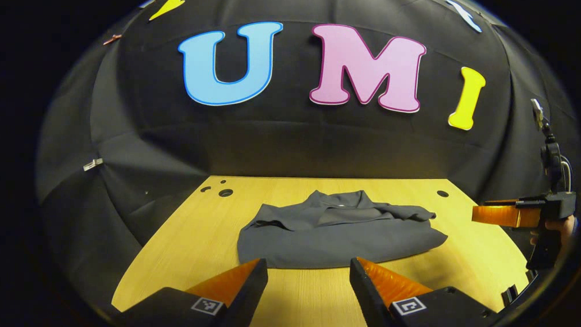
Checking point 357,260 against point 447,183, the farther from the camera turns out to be point 447,183.
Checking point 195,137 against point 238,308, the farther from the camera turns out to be point 195,137.
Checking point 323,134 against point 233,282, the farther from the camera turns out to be point 323,134.
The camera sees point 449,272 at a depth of two hundred thirteen millimetres.
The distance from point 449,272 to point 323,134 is five hundred sixty-seven millimetres.
